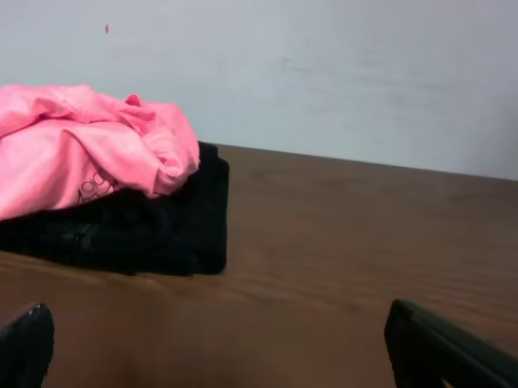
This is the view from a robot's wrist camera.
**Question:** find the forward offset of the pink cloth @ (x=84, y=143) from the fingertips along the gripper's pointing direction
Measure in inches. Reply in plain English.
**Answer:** To be level with the pink cloth @ (x=84, y=143), the gripper must still advance 8in.

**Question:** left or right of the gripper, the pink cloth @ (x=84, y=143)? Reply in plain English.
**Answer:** The lateral correction needed for the pink cloth @ (x=84, y=143) is to the left.

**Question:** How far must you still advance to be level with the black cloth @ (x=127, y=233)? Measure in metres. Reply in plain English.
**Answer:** The approach-axis offset between the TCP and the black cloth @ (x=127, y=233) is 0.20m.

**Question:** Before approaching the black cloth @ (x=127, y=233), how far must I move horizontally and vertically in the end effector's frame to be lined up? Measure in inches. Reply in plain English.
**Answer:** The sideways and vertical offset from the gripper's axis to the black cloth @ (x=127, y=233) is 3in left and 4in down.

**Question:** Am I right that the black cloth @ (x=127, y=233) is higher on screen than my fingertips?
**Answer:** Yes.

